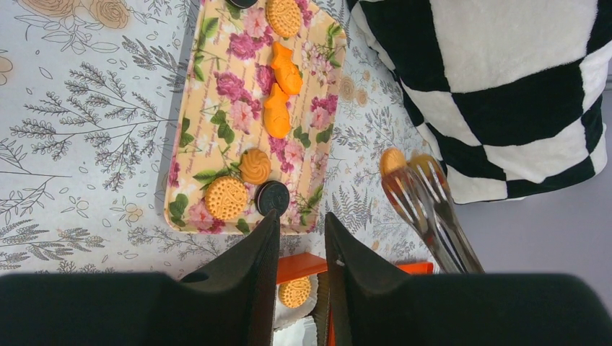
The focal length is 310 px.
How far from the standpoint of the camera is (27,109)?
0.226 meters

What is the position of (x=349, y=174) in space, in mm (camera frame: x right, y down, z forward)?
(68, -4, 504)

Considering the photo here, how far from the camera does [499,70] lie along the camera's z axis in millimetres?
405

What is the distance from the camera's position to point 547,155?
21.33 inches

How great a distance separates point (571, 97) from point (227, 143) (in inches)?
18.95

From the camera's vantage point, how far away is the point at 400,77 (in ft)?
1.714

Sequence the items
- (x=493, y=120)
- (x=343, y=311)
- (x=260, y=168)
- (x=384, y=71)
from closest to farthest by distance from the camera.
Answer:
(x=343, y=311) → (x=260, y=168) → (x=493, y=120) → (x=384, y=71)

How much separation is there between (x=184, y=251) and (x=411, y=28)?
0.400 metres

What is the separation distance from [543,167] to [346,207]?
1.279ft

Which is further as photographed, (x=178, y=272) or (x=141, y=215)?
(x=178, y=272)

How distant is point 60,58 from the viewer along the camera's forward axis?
23.6 cm

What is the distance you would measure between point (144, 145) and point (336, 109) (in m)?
0.276

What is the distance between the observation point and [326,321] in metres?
0.429

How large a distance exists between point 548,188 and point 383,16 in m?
0.521

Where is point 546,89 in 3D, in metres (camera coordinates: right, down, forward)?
(0.329, -0.121, 0.422)

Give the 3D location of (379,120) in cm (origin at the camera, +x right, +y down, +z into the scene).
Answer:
(12.7, -10.0, 54.9)

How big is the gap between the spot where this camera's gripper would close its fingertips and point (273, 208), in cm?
23.1

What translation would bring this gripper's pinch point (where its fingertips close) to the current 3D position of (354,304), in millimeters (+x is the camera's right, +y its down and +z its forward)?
(11, 5, -92)

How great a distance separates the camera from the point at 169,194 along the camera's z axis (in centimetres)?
30.0

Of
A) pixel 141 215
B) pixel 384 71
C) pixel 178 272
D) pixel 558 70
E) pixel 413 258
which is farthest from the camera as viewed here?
pixel 413 258

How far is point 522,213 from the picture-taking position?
774 mm

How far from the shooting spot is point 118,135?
26.8 cm

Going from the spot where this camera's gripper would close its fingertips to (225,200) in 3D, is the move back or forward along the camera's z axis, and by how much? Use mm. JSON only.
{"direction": "forward", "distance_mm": 183}

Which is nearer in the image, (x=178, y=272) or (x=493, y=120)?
(x=178, y=272)

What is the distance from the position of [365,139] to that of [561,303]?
0.506m

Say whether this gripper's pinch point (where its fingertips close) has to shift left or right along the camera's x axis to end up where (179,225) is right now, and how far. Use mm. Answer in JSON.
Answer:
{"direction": "left", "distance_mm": 123}

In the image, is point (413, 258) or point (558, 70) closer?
point (558, 70)
